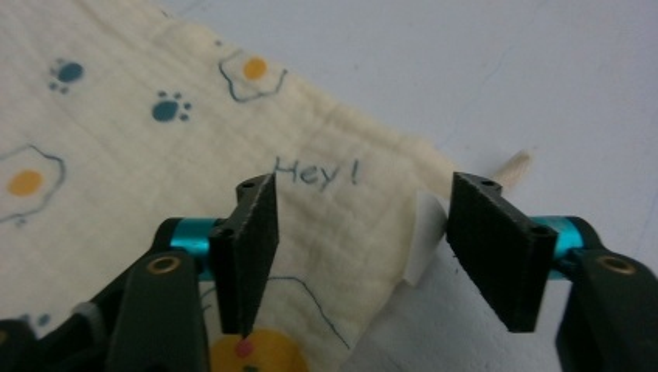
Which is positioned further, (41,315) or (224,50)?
(224,50)

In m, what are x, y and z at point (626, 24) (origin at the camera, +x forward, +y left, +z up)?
(0.161, -0.142, 0.077)

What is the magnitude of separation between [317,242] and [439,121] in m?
0.068

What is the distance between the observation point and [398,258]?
10.8cm

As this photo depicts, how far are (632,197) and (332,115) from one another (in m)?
0.112

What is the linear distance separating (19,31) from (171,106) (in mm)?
87

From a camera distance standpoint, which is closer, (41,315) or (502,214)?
(502,214)

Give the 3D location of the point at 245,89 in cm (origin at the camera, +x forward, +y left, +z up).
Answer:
(13.8, 3.4, 4.0)

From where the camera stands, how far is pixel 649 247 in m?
0.111

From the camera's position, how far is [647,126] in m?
0.133

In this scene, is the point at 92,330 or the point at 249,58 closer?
the point at 92,330

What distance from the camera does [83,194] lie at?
4.57 inches

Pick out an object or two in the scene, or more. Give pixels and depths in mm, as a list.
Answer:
- small white tag (422, 233): 104 mm

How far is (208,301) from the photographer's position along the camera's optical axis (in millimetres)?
88

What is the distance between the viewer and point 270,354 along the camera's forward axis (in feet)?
0.309

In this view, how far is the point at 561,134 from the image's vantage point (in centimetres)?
13.1

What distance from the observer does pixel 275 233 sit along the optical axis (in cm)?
9.1

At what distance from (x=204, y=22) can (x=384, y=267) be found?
136mm
